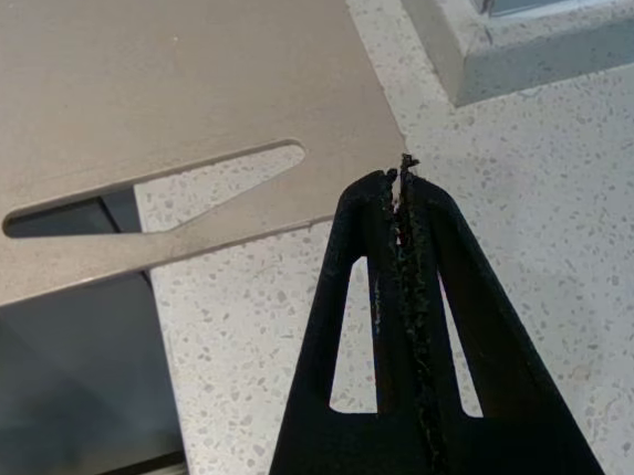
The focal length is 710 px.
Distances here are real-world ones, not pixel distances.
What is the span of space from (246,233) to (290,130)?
0.195 ft

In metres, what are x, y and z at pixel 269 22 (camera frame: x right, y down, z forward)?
(-0.026, -0.116, 0.384)

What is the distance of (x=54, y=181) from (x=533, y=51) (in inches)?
9.47

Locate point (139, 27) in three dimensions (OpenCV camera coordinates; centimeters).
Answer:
(-9.7, -11.5, 38.9)

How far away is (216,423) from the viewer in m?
0.297

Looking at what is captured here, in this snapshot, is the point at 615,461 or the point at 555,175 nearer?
the point at 615,461

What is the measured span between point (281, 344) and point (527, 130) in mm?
162

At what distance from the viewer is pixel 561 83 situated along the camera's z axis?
366 mm

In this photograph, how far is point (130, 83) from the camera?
373 millimetres

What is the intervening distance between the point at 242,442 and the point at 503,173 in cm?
17.3

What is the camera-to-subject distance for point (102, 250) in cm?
33.2

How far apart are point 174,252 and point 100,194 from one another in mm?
54

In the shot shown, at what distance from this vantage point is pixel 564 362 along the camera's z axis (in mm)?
304

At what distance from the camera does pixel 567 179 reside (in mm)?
342

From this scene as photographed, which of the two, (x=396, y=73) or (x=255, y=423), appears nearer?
(x=255, y=423)

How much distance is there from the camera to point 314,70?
36.9 centimetres

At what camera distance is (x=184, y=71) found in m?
0.374

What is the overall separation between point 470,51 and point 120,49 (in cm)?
18.6

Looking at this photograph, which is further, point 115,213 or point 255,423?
point 115,213

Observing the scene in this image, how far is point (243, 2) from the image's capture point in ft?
1.282

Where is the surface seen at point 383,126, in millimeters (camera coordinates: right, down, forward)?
(33, -55, 353)
